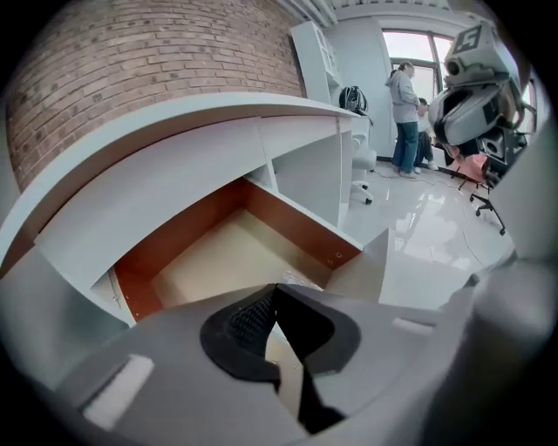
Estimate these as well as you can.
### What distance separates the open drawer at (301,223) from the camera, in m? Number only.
0.237

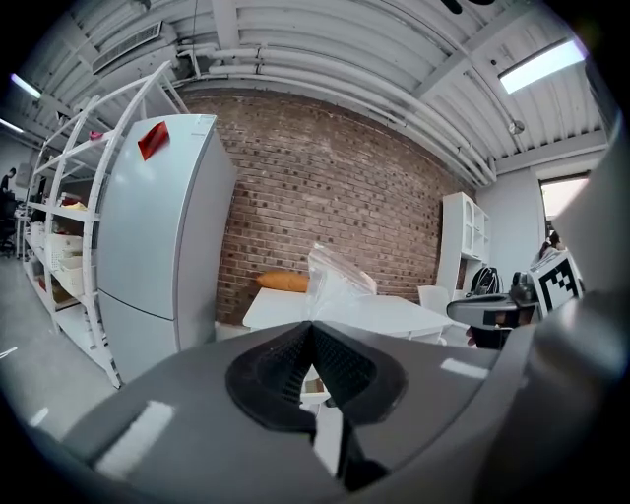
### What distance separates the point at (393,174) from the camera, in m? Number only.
1.314

